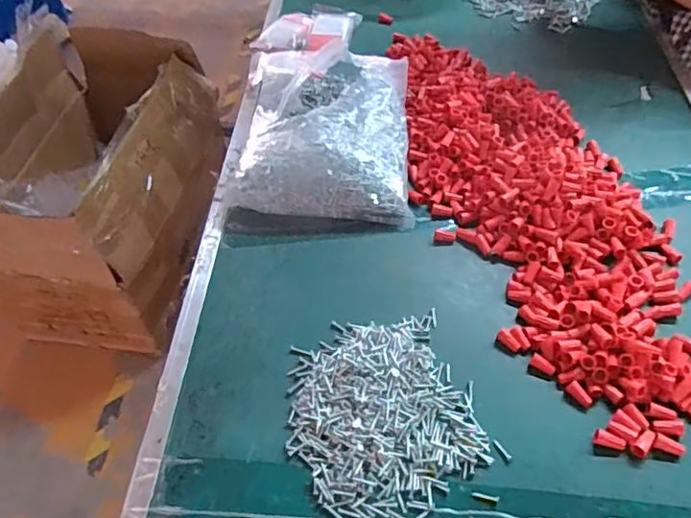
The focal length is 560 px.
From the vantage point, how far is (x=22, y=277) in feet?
3.91

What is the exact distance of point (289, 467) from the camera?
450mm

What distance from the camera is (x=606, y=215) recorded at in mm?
572

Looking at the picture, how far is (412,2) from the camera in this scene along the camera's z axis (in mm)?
906

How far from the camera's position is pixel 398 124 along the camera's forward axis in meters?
0.67

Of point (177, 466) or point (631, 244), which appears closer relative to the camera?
point (177, 466)

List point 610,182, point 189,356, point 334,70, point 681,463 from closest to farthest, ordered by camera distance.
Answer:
point 681,463 < point 189,356 < point 610,182 < point 334,70

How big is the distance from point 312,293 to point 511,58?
475 millimetres

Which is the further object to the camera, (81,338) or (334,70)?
(81,338)

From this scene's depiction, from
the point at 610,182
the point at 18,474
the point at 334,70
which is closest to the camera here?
the point at 610,182

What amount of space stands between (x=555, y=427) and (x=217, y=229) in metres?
0.39

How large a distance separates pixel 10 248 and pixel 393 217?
90.5 cm

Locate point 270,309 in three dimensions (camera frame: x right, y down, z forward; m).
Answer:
(-0.074, 0.049, 0.550)

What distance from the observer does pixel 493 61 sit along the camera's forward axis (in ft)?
2.59

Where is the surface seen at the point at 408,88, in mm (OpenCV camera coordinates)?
(82, -221, 728)

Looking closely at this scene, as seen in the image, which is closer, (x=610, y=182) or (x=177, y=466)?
(x=177, y=466)

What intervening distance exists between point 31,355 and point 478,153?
3.993 feet

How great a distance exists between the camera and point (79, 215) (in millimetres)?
1038

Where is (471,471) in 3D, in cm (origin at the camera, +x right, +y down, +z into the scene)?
(9.9, 16.7, 44.1)

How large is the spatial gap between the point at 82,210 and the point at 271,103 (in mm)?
525

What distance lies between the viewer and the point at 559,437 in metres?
0.46

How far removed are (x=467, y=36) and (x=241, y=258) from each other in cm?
50.4

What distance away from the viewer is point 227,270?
0.59 m
